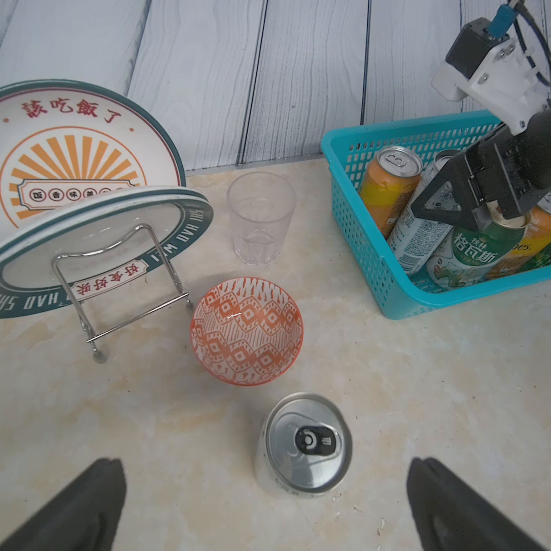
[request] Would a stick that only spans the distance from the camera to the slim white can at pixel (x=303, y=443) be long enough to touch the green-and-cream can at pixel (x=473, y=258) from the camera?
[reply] no
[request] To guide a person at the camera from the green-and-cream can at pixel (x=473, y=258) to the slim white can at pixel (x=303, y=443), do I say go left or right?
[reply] left
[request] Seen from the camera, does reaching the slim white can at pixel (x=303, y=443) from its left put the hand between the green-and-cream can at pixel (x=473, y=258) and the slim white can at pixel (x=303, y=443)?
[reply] no
